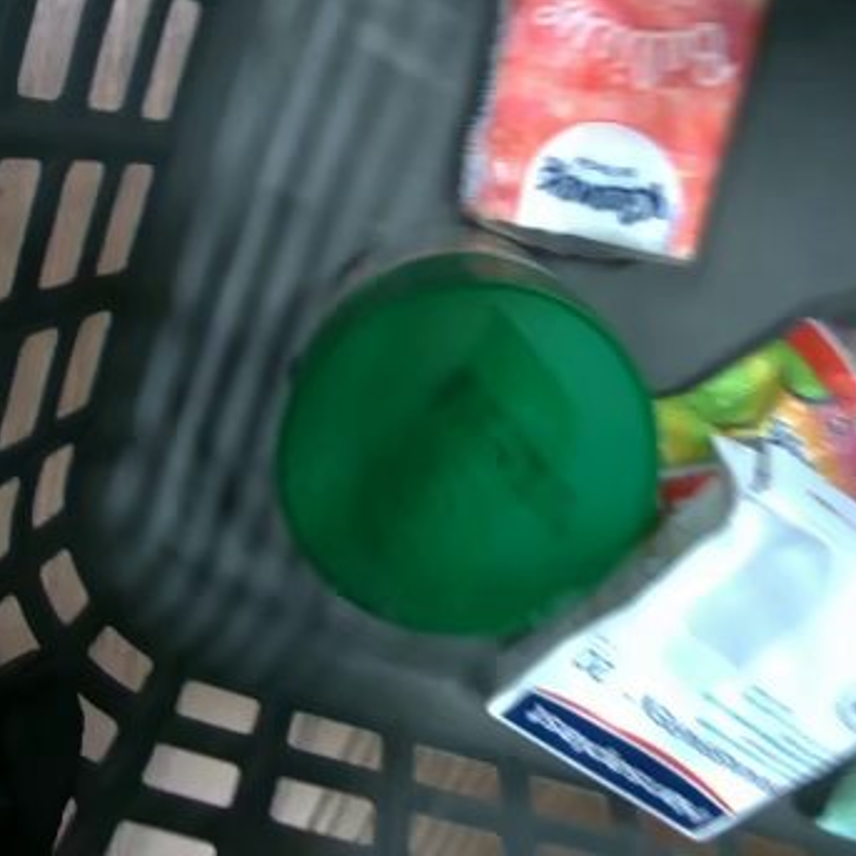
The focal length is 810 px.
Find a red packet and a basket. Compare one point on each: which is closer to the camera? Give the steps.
Red packet: at (627, 41), depth ≈ 17.0 cm
Basket: at (61, 160), depth ≈ 13.9 cm
Comparison: 13.9 < 17.0
Closer to the camera: basket
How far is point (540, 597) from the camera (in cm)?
14.4
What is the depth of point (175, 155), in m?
0.18
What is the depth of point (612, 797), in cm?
24.4
